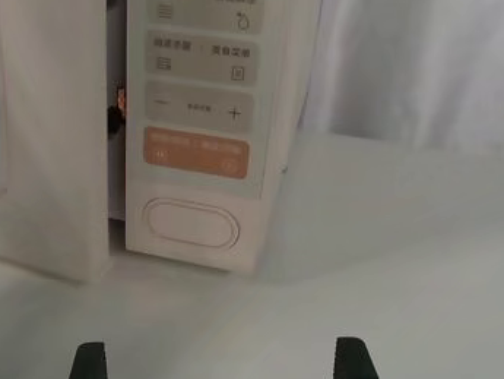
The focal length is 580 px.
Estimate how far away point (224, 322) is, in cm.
32.5
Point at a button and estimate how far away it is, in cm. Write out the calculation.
Pixel: (183, 221)
Opposite edges: (143, 214), (239, 232)
Apparent size = sqrt((239 - 143)^2 + (232 - 214)^2) = 98 px
Physical size: about 5.8 cm
Distance = focal length * physical size / apparent size = 580 * 5.8 / 98 = 34.3 cm
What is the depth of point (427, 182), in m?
0.488
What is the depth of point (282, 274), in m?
0.367
